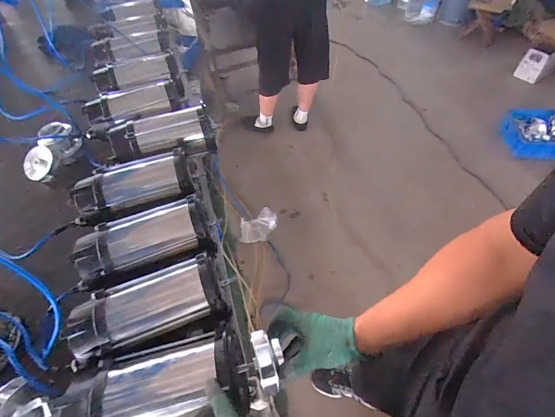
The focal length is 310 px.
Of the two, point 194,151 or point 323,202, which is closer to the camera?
point 194,151

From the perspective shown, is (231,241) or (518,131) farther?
(518,131)

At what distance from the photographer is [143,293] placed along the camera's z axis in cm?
54.5

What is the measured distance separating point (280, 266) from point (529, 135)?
5.366ft

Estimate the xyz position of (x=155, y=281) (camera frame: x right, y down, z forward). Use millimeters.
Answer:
(-218, 130, 552)

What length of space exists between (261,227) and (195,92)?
4.022 ft

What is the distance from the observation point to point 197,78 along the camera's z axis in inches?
104.58

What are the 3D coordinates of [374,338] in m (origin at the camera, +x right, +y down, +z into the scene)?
(0.139, 0.186, 0.444)

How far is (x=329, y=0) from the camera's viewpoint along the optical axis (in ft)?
7.842

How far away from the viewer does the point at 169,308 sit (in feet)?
1.759

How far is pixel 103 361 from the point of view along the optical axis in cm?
48.4

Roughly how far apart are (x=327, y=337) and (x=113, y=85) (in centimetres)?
96.0

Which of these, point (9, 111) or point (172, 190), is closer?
point (172, 190)

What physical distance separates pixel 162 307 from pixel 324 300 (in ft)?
3.572

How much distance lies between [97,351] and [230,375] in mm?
218

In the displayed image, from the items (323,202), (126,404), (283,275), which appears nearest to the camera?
(126,404)

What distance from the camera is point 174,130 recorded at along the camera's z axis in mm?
802

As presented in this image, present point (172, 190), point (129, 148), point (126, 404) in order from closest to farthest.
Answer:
point (126, 404), point (172, 190), point (129, 148)

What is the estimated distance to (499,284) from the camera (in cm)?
36.8

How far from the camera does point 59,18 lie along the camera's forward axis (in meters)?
1.730

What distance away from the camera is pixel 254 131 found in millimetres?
2110

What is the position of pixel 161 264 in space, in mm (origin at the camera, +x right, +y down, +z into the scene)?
(-229, 111, 612)

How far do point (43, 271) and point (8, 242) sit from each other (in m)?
0.120
